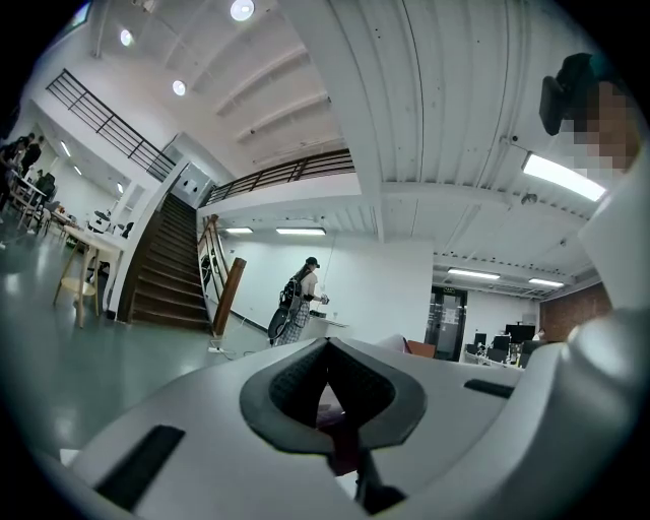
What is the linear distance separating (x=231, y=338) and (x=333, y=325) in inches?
65.64

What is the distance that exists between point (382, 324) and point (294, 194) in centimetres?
258.0

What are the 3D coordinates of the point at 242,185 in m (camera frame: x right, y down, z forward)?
(-2.352, -2.225, 3.831)

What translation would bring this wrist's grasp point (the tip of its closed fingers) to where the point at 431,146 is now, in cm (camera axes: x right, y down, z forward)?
(104.8, -120.3, 101.1)

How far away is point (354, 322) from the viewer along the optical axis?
2.54m

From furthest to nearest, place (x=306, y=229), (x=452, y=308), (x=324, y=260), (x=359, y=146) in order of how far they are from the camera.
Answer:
(x=452, y=308) → (x=324, y=260) → (x=306, y=229) → (x=359, y=146)

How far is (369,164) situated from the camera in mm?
1339

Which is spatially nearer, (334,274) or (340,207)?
(340,207)

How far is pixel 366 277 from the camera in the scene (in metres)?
2.75

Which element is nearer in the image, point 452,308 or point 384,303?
point 384,303

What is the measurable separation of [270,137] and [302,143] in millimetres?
1299

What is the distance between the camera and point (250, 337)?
249.8cm

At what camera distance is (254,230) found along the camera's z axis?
14.606 ft

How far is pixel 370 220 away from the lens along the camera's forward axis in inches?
105.24

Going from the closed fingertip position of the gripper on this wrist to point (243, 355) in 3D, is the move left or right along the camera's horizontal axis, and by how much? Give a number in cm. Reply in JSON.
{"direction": "left", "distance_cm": 108.4}

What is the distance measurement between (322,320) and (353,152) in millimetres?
2358

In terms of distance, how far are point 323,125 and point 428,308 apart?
5692mm

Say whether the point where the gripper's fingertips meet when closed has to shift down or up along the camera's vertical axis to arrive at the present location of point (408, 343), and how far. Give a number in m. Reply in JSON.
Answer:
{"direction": "down", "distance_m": 1.196}

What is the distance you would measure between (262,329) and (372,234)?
10.373 ft

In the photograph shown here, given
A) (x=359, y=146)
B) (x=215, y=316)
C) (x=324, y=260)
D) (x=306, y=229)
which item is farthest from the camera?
(x=324, y=260)

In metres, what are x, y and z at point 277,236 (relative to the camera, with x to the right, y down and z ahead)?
(-1.251, -0.717, 4.002)

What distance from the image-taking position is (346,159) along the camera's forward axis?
2.37m

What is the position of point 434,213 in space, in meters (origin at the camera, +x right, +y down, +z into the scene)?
(1.643, -0.734, 1.957)

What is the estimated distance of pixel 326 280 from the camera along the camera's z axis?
3.02 m

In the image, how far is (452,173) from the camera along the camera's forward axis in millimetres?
1283

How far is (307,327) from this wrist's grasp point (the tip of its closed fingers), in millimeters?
2875
